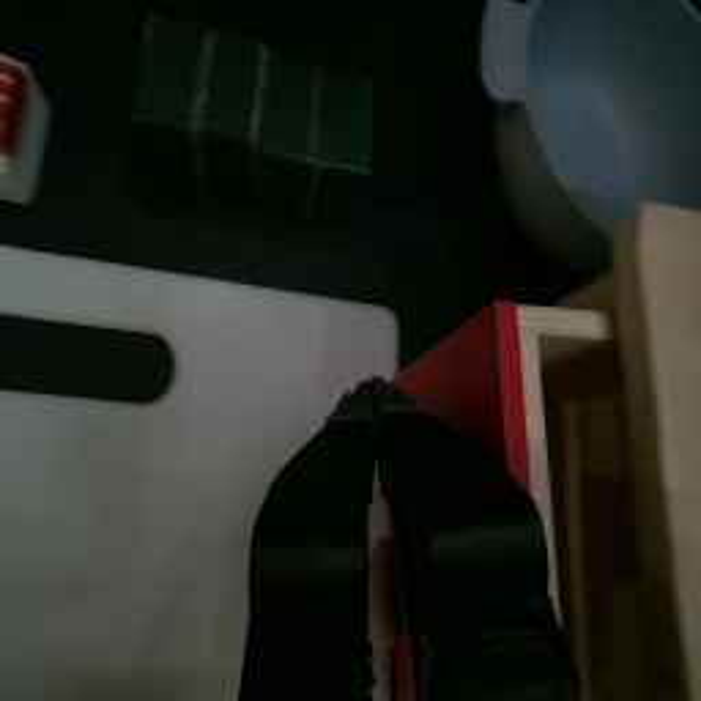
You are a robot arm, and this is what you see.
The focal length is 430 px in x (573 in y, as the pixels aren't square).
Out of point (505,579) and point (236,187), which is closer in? point (505,579)
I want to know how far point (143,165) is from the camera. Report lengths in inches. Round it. 8
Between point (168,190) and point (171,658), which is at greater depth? point (168,190)
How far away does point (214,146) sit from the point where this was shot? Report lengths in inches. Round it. 7
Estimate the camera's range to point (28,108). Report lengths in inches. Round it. 7
